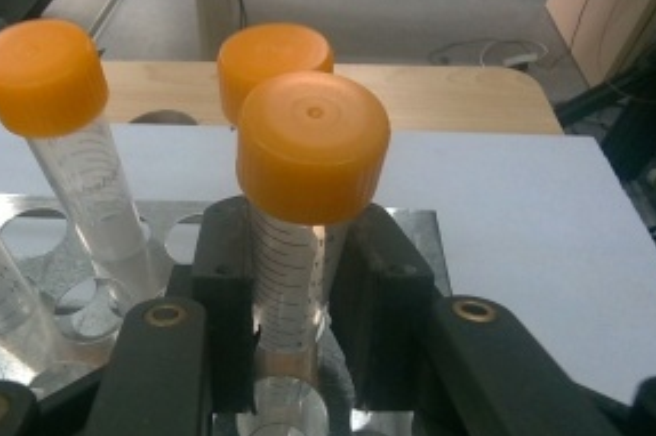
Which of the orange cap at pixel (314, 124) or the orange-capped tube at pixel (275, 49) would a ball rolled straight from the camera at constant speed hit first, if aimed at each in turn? the orange cap
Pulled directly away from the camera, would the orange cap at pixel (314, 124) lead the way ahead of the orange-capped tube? no
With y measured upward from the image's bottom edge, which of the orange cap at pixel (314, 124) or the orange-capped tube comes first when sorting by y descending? the orange-capped tube
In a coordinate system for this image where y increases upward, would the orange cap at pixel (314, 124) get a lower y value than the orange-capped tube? yes
